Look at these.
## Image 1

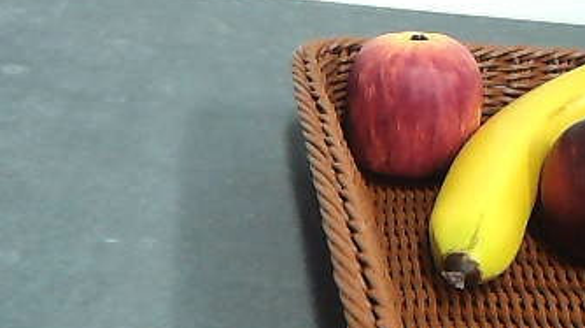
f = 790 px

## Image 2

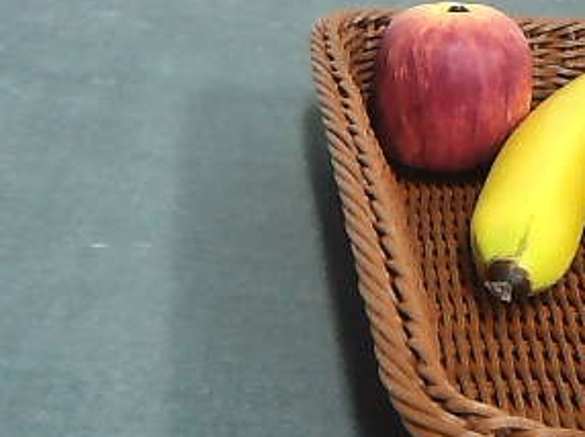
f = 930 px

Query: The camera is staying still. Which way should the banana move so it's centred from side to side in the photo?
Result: Left.
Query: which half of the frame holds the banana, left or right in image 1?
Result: Right.
